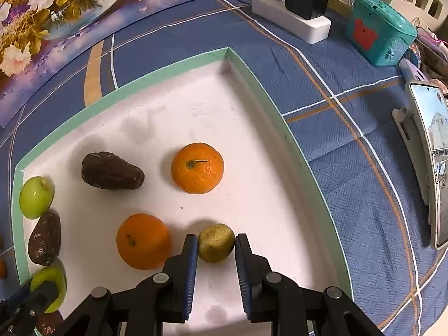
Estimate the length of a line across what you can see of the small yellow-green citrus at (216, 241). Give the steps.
Real size ≈ 2.5 cm
Opposite edges: (216, 224), (217, 263)
Apparent size = sqrt((217 - 216)^2 + (263 - 224)^2) = 39 px
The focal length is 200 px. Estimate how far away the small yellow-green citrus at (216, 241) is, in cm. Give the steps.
Depth = focal length * real size / apparent size = 200 * 2.5 / 39 = 12.8 cm
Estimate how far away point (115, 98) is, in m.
0.165
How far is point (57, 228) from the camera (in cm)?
15.3
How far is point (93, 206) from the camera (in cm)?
16.2
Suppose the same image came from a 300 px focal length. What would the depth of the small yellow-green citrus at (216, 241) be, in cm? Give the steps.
Depth = focal length * real size / apparent size = 300 * 2.5 / 39 = 19.2 cm
